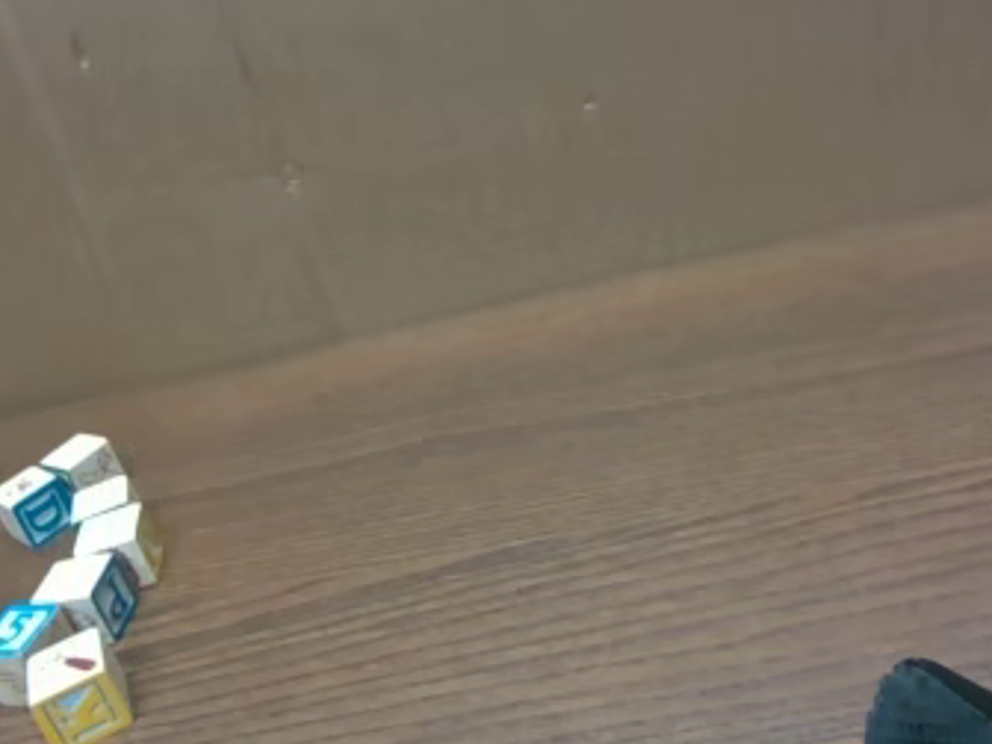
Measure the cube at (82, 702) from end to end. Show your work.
True span ≈ 4.2 cm
Endpoints: (54, 645), (101, 740)
Apparent span = √((101 - 54)² + (740 - 645)²) = 106 px
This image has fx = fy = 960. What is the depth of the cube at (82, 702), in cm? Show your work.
Distance from the camera = focal length × true span / apparent span = 960 × 4.2 / 106 = 38.0 cm
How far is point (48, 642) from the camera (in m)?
0.403
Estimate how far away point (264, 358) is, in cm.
67.4
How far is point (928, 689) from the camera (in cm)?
8.6
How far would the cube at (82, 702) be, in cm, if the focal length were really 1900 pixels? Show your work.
Distance from the camera = focal length × true span / apparent span = 1900 × 4.2 / 106 = 75.3 cm
